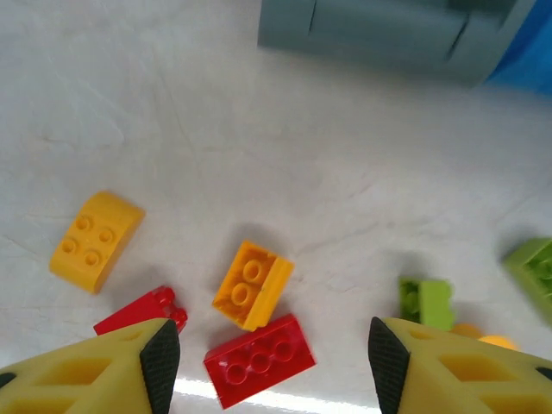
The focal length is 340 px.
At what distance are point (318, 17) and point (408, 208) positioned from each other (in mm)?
144

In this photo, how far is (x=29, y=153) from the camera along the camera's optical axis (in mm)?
232

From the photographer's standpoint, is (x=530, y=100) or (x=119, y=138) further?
(x=530, y=100)

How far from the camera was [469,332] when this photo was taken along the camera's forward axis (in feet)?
0.762

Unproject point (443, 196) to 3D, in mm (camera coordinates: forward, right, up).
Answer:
(253, 130, 9)

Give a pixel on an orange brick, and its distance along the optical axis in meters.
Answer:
[252,285], 0.212 meters

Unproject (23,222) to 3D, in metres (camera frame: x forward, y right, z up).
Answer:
(0.227, -0.167, -0.009)

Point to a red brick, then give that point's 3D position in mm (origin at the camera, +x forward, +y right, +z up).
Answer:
(260, 359), at (211, -6, -94)

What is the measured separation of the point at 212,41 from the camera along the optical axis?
0.823 ft

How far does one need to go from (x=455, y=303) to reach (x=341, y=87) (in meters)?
0.180

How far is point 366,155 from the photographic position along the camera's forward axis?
25.1 centimetres

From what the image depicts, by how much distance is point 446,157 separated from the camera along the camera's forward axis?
0.256 meters

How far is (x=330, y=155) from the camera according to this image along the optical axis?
0.249 m

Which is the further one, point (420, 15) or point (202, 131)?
point (202, 131)

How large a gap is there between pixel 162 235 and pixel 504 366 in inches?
8.19

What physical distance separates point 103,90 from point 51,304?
15.1 cm

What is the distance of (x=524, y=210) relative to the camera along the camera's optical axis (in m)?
0.257

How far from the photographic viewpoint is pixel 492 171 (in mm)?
258

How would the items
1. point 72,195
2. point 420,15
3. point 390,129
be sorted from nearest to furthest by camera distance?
1. point 420,15
2. point 72,195
3. point 390,129
